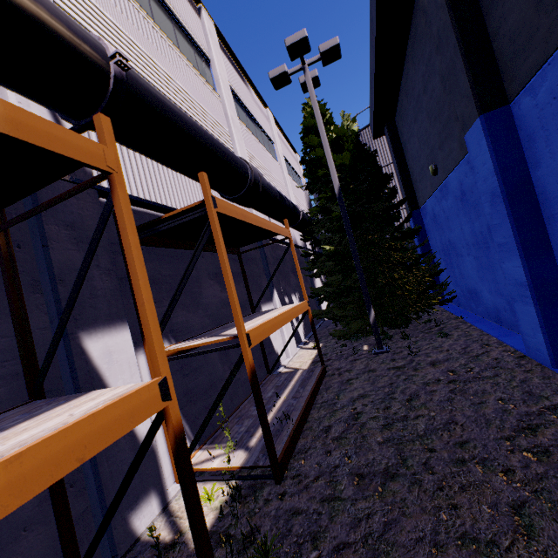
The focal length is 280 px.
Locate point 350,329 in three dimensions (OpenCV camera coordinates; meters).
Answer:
(3.28, 2.31, 12.87)

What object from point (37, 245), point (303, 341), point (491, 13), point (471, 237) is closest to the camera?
point (37, 245)

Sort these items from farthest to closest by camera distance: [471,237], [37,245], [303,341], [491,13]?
1. [303,341]
2. [471,237]
3. [491,13]
4. [37,245]

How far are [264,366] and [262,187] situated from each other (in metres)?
5.59

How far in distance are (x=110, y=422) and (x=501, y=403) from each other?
5.71 m

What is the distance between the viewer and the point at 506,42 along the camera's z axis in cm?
490

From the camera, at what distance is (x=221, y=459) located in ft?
15.6

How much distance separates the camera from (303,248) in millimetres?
18328

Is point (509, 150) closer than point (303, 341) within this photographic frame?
Yes

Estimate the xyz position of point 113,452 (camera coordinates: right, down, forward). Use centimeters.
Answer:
(-218, 229, 368)

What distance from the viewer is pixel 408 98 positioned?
11.5 metres

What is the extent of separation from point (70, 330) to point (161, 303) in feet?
6.37

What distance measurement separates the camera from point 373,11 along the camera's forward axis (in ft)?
28.1

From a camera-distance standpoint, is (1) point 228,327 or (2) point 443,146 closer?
(1) point 228,327

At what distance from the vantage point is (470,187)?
26.1 feet

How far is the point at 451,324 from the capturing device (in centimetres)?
1009

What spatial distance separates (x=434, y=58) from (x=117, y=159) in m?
9.56

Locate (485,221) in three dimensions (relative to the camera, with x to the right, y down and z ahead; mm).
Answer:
(5621, -1557, 7605)

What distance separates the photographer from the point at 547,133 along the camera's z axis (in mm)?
4547

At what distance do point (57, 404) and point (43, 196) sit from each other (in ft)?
8.80

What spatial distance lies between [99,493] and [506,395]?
6.36m

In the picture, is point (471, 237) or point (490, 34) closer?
point (490, 34)

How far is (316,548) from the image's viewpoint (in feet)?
9.73
